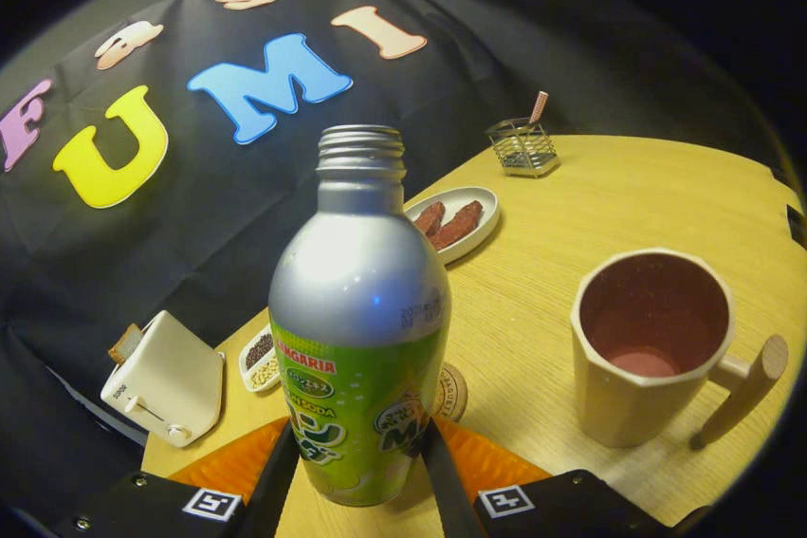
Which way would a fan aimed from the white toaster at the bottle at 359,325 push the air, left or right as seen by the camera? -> right
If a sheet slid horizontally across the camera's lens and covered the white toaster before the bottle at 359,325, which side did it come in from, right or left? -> left
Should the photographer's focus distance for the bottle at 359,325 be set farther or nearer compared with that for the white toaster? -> nearer
